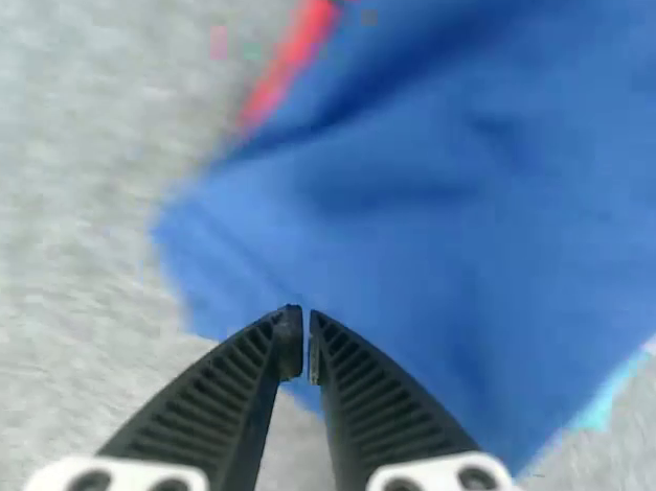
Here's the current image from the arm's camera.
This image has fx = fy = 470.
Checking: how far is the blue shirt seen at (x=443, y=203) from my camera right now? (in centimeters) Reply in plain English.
Maybe 22 centimeters.

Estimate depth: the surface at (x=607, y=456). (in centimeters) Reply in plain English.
That's 25 centimeters.

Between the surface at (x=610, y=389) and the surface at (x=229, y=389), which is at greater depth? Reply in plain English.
I think the surface at (x=610, y=389).

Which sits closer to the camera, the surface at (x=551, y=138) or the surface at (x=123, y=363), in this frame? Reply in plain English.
The surface at (x=551, y=138) is nearer the lens.

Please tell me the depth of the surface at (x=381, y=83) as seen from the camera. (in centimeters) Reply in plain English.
21 centimeters from the camera.

